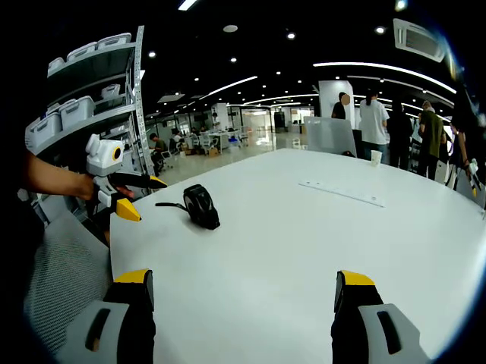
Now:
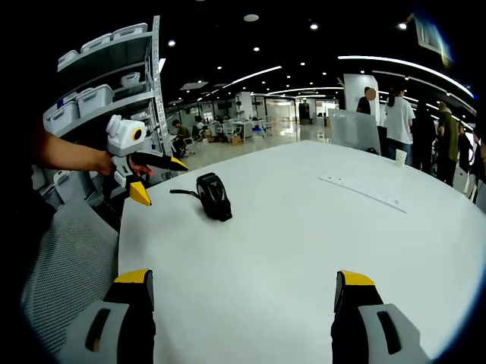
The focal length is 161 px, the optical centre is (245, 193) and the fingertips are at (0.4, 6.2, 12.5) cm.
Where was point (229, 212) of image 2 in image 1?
[217, 221]
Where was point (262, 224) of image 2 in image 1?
[249, 229]
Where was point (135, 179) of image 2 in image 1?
[120, 196]
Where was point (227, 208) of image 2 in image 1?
[215, 217]
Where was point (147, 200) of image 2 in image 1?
[136, 215]
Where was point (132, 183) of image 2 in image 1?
[118, 200]
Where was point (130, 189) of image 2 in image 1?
[116, 206]
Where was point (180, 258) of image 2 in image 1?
[175, 267]
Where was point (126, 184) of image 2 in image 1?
[112, 202]
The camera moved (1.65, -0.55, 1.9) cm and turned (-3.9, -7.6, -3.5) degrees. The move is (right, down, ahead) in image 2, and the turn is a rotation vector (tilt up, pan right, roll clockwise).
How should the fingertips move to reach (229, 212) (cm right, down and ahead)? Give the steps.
Match in image 1: (217, 221)
Lens distortion: small
With the camera's turn undone = (217, 221) rotated by (3.9, 7.6, 3.5) degrees = (237, 208)
Parallax in x = 237 - 229 = 8 px, too small to triangulate
Estimated depth ≈ 33.6 cm
Right of the camera ≈ -3.2 cm
Down from the camera ≈ 4.1 cm
Offset = (right, down, depth) - fingertips = (-3.2, 4.1, 33.6) - (0.4, 6.2, 12.5) = (-3.6, -2.1, 21.1) cm
Between the fingers? no
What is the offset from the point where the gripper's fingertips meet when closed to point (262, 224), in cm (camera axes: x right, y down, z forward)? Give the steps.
Match in image 1: (249, 229)
Lens distortion: small
With the camera's turn undone = (249, 229) rotated by (3.9, 7.6, 3.5) degrees = (268, 219)
Parallax in x = 268 - 262 = 6 px, too small to triangulate
Estimated depth ≈ 30.6 cm
Right of the camera = (x - centre x) * depth / focal length = (262 - 245) * 30.6 / 161 = 3.2 cm
Down from the camera = (y - centre y) * depth / focal length = (224 - 193) * 30.6 / 161 = 5.9 cm
Offset = (right, down, depth) - fingertips = (3.2, 5.9, 30.6) - (0.4, 6.2, 12.5) = (2.8, -0.3, 18.1) cm
Between the fingers? no
